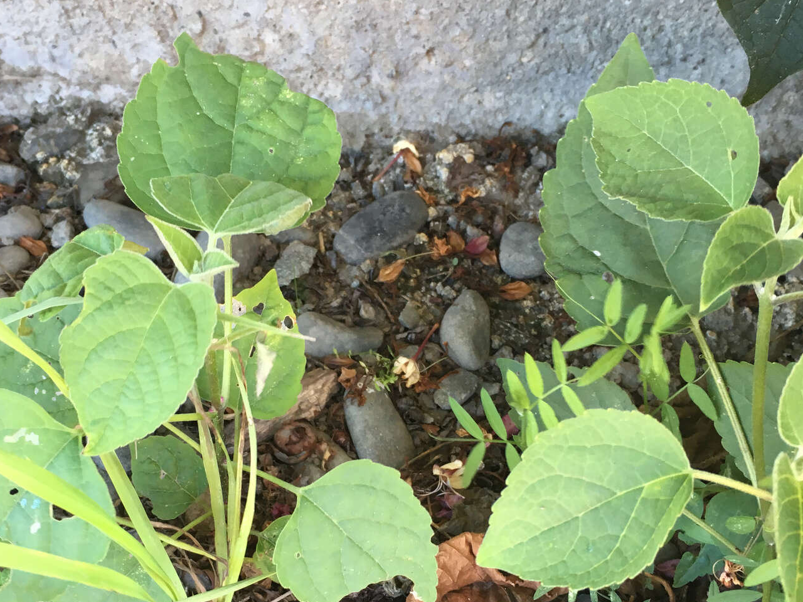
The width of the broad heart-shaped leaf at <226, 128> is 3 inches.
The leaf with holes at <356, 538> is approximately 2 inches in width.
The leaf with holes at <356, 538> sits 13 inches from the camera.
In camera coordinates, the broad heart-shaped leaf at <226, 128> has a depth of 13 inches.
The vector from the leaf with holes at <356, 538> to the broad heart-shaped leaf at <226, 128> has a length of 6 inches.
